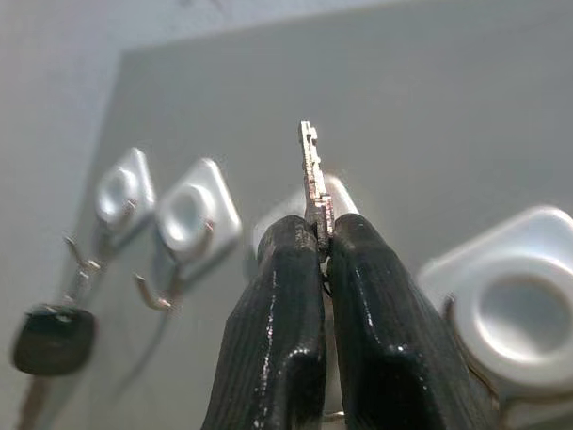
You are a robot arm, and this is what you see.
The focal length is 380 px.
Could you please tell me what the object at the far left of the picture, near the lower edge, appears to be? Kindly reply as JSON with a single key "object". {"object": "key with a black head"}
How much more distant from the viewpoint is the spot at [214, 256] than the spot at [463, 265], in m? Format: JSON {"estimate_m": 0.059}
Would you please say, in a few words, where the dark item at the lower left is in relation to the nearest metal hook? Hanging below the hook
Depth comparison between the key at [313, 177] and the spot at [562, 389]: which is farther? Format: JSON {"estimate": "key at [313, 177]"}
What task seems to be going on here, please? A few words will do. Hanging keys on hooks
From the camera, how far is the spot at [55, 203], in m? Format: JSON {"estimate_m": 0.261}
Check whether the spot at [389, 290] lies at a greater depth than the spot at [216, 166]. Format: JSON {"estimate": false}
